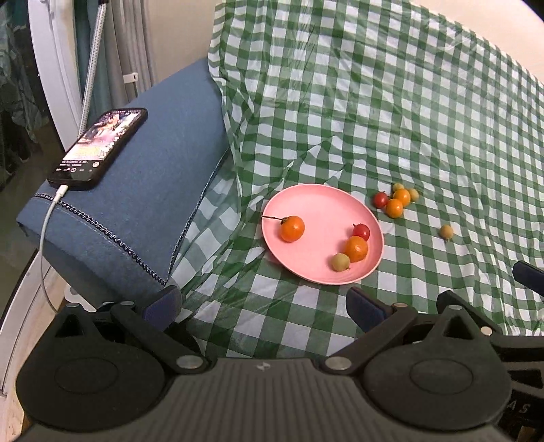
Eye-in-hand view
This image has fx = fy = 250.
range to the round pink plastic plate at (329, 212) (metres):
0.43
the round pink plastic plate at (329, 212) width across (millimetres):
197
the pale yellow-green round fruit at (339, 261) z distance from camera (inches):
14
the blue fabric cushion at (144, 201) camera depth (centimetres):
25
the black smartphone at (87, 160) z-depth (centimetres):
22
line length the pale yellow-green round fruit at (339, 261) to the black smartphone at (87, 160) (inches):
14
